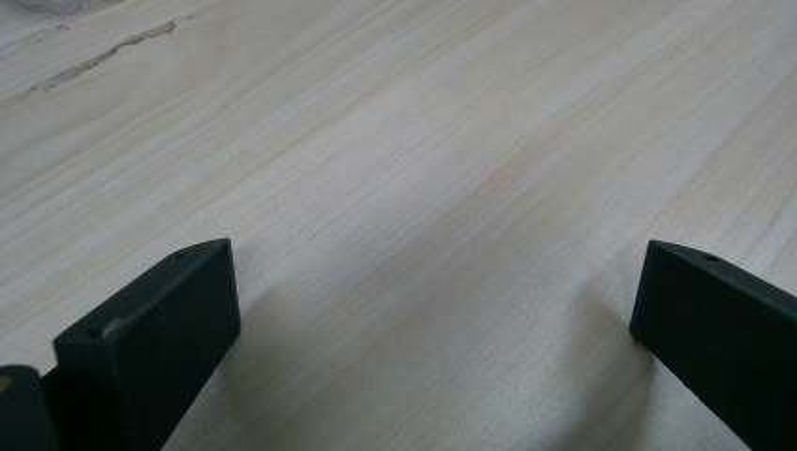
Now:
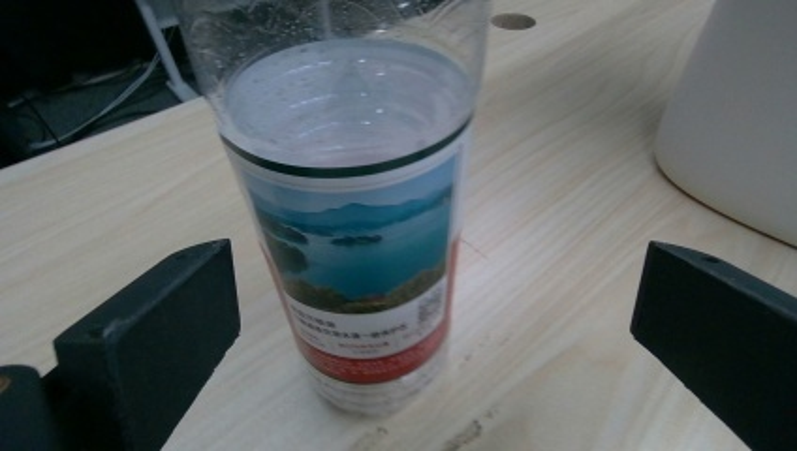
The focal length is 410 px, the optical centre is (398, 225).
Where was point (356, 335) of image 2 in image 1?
out of view
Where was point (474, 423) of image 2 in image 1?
[169, 23]
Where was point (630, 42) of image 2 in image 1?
out of view
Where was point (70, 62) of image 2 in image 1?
out of view
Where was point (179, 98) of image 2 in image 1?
out of view
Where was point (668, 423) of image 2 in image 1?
[383, 26]
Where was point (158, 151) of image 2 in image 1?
out of view
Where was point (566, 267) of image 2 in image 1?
out of view
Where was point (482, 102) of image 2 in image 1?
out of view
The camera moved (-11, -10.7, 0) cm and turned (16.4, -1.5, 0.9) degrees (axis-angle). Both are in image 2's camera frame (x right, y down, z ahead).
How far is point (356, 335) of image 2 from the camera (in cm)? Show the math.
Match in image 1: out of view, so can't triangulate
Estimated depth ≈ 11.6 cm
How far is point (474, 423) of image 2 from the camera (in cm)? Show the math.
Match in image 1: (169, 23)
Lens distortion: small
Without the rotation = (169, 23) rotated by (-16.4, 1.5, -0.9) degrees = (200, 159)
Shift in x = 200 - 474 = -274 px
Pixels from centre = 200 - 398 = -198 px
Depth = (focal length · move right - pixels from centre · move ahead) / shift = (410 · (-11) - (-198) · 0) / (-274) = (-4510 - 0) / (-274) = -4510 / (-274) = 16.5 cm
